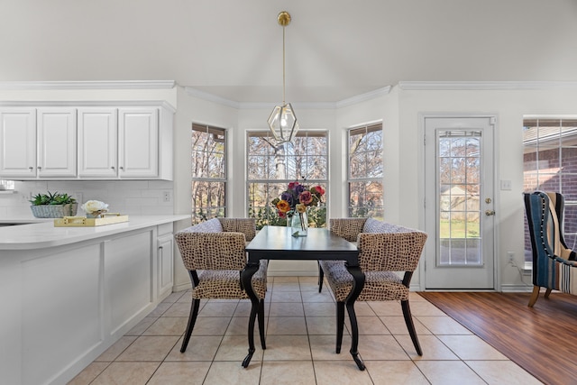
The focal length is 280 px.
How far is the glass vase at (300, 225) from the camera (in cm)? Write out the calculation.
Edges: (296, 211), (296, 236)
Actual span ≈ 21.9 cm
Span in pixels = 236 − 211 = 25 px
Depth = focal length × actual span / span in pixels = 280 × 21.9 / 25 = 245.3 cm
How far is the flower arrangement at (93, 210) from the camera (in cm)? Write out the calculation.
Edges: (81, 208), (108, 208)
Actual span ≈ 20.8 cm
Span in pixels = 108 − 81 = 27 px
Depth = focal length × actual span / span in pixels = 280 × 20.8 / 27 = 215.7 cm
